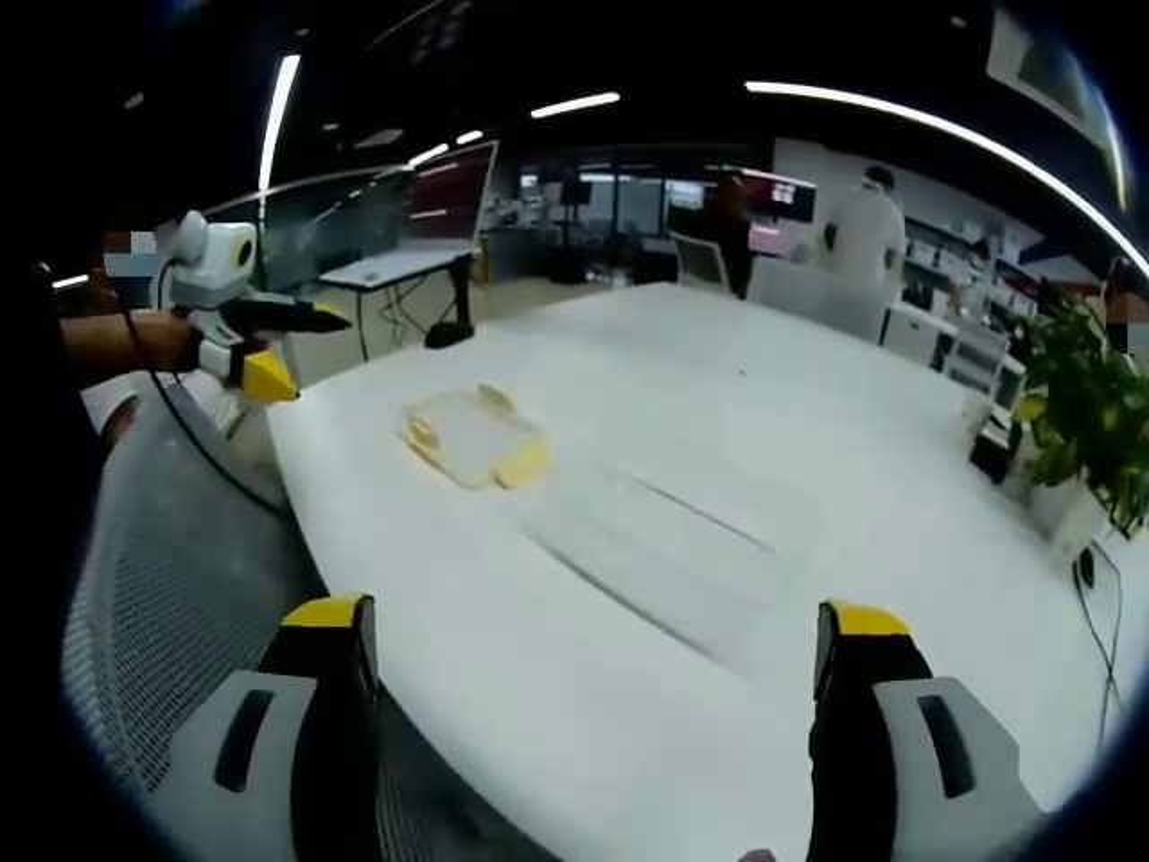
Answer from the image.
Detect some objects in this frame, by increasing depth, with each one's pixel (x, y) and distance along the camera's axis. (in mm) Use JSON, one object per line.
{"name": "computer monitor", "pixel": [447, 193], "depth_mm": 680}
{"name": "gray mesh chair", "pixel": [850, 307], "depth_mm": 886}
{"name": "computer monitor", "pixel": [776, 196], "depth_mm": 2562}
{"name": "computer monitor", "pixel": [575, 193], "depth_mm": 4260}

